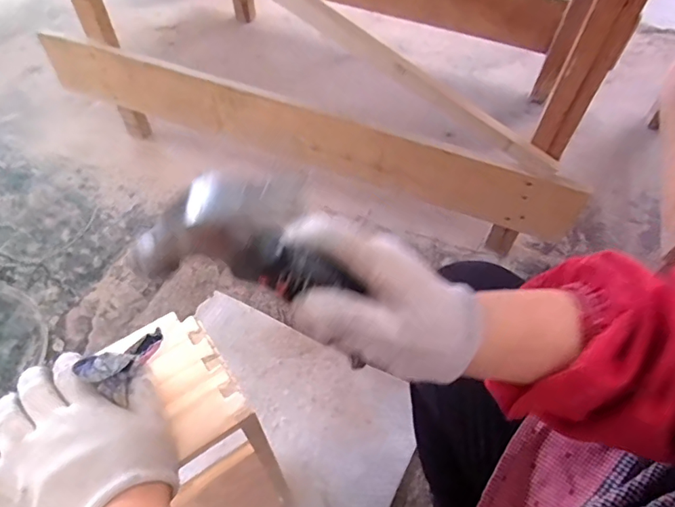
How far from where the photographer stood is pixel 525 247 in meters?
1.000

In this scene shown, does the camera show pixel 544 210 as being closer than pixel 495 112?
Yes

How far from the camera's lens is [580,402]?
11.03 inches

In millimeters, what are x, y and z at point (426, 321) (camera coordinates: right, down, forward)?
(48, 37, 262)

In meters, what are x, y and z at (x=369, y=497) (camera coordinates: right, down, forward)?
(0.049, 0.372, 0.742)

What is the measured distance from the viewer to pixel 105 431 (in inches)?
12.75

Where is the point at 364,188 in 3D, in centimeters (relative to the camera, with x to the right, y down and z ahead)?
(5.7, -13.6, 101.4)

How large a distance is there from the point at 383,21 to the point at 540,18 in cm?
37.8

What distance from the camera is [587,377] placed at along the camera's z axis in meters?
0.270

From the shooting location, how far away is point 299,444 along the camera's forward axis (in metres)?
0.778

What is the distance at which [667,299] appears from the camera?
27.6 centimetres

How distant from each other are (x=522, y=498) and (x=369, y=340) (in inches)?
9.52

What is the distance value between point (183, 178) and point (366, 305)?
91.4cm

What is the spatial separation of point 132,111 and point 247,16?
0.486 m

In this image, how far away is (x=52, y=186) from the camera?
1.041m

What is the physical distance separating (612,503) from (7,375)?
2.955 feet

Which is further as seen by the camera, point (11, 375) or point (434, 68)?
point (434, 68)

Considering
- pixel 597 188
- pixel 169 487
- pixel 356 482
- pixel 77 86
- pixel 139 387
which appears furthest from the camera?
pixel 597 188

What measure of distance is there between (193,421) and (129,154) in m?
0.891

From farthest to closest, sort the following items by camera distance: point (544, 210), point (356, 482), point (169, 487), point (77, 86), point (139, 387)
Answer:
point (77, 86)
point (544, 210)
point (356, 482)
point (139, 387)
point (169, 487)

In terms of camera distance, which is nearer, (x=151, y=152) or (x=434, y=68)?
(x=151, y=152)

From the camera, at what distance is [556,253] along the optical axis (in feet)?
3.278

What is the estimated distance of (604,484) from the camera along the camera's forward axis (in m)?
0.377
